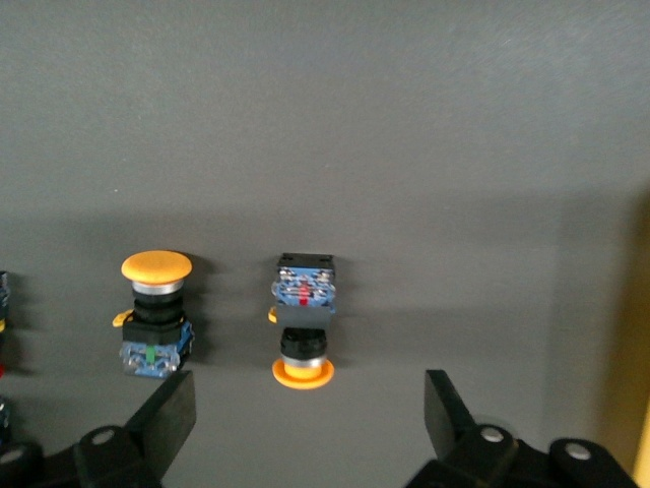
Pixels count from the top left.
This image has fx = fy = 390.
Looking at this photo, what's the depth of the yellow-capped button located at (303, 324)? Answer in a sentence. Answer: Seen from the camera, the yellow-capped button located at (303, 324) lies at a depth of 23.7 cm.
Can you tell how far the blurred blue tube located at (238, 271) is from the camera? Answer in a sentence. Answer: I don't see any blurred blue tube in this image.
